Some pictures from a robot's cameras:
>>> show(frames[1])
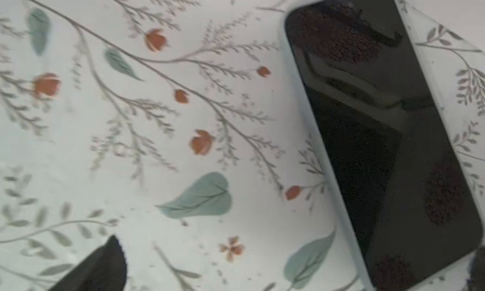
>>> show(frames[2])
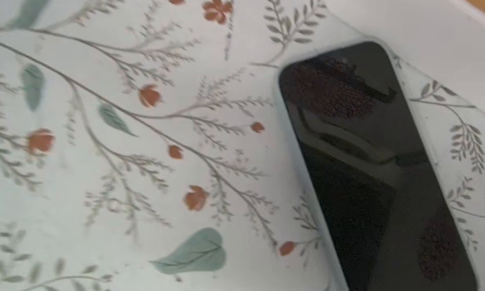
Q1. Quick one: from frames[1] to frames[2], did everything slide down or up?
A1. Down.

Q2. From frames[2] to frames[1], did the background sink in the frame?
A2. No.

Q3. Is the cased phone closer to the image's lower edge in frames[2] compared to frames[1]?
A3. Yes.

